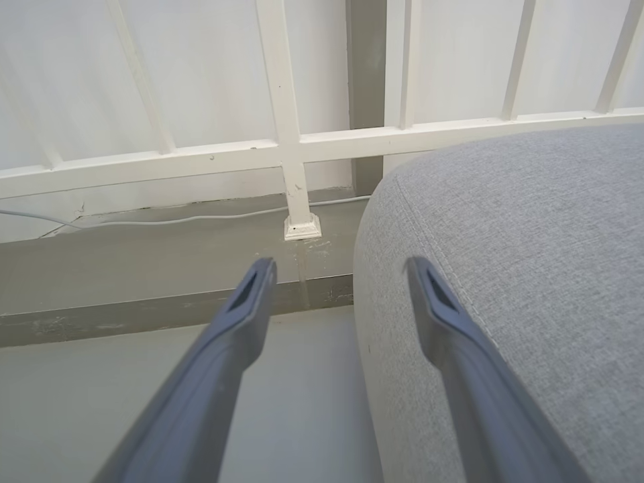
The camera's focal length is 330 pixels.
What's the camera's distance to the white railing at x=303, y=144?
Around 55 centimeters.

I need to know which is nearer the camera, the spot at x=400, y=427 or the raised grey ledge at x=102, y=267.
Should be the spot at x=400, y=427.

Need the camera-distance difference: the spot at x=1, y=396 minus the spot at x=386, y=267.
by 25 centimeters

Can you tell how far the spot at x=143, y=343 is from the camera?
Looks like 56 centimeters.

distance camera the spot at x=194, y=255
63 centimeters.

